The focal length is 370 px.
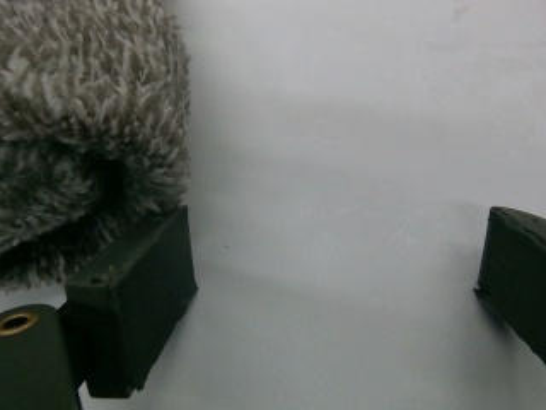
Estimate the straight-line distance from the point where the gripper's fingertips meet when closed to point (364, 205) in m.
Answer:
0.02

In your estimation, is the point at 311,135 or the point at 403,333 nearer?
the point at 403,333

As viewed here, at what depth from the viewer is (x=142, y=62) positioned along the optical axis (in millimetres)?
74

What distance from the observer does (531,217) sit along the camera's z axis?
8.1cm

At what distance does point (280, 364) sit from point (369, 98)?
0.10 m

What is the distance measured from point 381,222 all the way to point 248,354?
5.9cm

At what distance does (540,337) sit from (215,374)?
85mm

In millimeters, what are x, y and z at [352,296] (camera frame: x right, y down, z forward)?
(25, 29, 115)

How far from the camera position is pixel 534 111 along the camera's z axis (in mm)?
132

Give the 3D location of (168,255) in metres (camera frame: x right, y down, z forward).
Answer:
(-0.023, 0.011, 0.084)

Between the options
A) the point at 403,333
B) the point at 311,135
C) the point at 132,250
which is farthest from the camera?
the point at 311,135

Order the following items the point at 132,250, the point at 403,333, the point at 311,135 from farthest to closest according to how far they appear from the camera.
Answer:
the point at 311,135 → the point at 403,333 → the point at 132,250

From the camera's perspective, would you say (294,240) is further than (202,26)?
No

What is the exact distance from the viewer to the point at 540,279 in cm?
7.1

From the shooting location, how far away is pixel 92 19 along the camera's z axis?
74 mm

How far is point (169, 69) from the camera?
8.1 cm

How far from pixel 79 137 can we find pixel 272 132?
7.1cm

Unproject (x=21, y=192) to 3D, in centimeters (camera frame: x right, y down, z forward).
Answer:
(-5.5, -0.3, 8.7)

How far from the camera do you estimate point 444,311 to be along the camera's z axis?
0.11 metres

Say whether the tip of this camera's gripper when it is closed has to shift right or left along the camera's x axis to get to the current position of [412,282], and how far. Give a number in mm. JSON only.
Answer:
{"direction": "right", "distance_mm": 25}

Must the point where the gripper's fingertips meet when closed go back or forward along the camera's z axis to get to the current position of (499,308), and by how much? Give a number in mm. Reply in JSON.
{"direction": "back", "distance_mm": 27}

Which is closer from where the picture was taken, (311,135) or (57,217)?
(57,217)

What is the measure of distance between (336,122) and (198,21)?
74 millimetres

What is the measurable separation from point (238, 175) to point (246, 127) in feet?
0.06

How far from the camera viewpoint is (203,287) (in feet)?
0.36

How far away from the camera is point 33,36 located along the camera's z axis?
6.7 centimetres

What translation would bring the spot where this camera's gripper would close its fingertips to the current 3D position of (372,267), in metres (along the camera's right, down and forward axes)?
(0.013, 0.014, 0.007)
